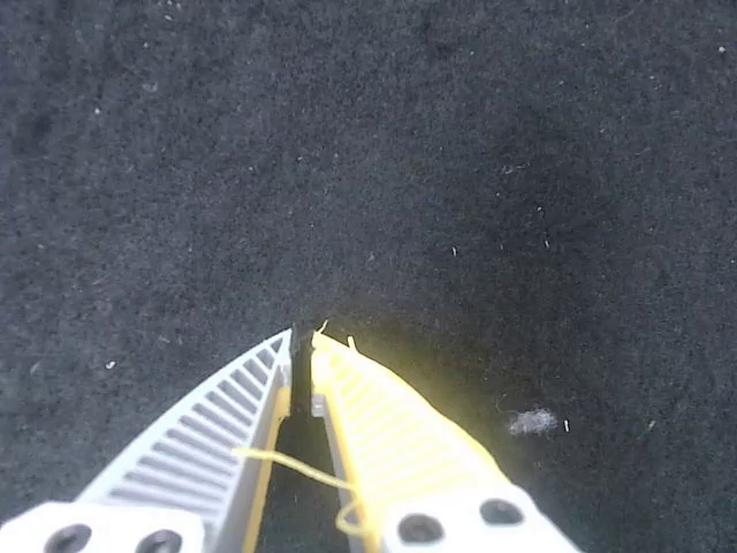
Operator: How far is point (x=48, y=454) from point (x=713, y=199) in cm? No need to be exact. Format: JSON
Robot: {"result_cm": 20}
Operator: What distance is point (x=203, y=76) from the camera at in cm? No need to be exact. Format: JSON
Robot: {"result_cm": 13}
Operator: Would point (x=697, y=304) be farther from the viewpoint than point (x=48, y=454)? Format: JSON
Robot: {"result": true}
